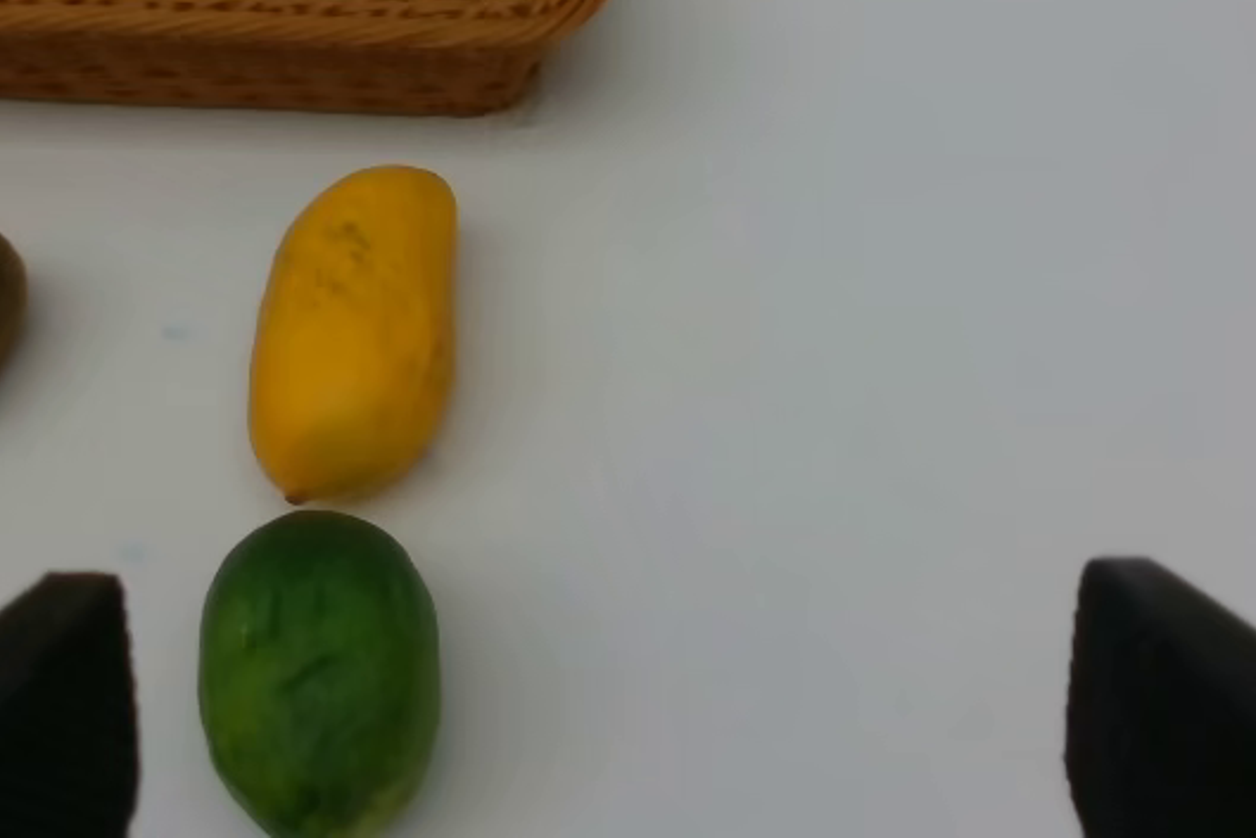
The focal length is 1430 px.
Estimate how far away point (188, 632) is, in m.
0.399
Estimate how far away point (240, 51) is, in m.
0.485
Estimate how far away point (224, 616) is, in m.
0.341
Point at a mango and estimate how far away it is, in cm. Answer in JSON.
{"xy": [352, 326], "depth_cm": 40.6}
